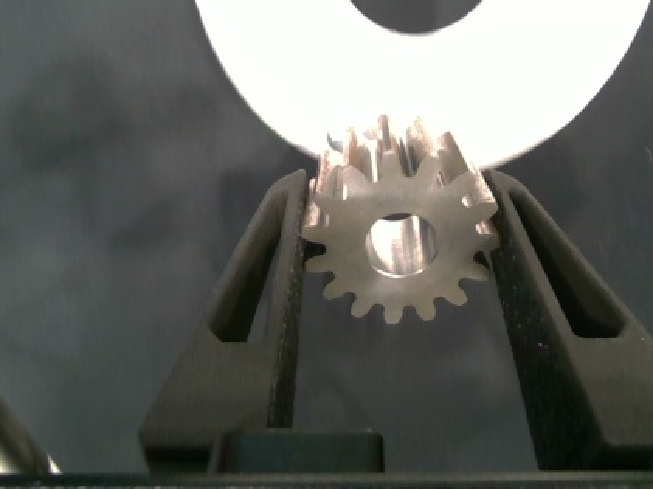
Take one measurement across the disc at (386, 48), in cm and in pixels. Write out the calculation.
Real span ≈ 12.6 cm
Opposite edges: (214, 48), (625, 48)
Span in pixels = 625 - 214 = 411 px
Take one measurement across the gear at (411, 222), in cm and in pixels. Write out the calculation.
Real span ≈ 3.9 cm
Opposite edges: (311, 201), (499, 242)
Span in pixels = √((499 - 311)² + (242 - 201)²) = 192 px
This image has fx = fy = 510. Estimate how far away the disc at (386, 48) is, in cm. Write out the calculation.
Distance = focal length × real span / span in pixels = 510 × 12.6 / 411 = 15.6 cm
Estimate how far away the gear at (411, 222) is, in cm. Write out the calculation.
Distance = focal length × real span / span in pixels = 510 × 3.9 / 192 = 10.4 cm
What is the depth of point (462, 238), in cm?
10.4
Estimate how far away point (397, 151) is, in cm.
10.3
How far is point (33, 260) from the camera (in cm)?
19.7
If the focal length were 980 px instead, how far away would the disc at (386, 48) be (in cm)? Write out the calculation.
Distance = focal length × real span / span in pixels = 980 × 12.6 / 411 = 30.0 cm
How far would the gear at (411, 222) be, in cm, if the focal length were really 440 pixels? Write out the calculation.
Distance = focal length × real span / span in pixels = 440 × 3.9 / 192 = 8.9 cm
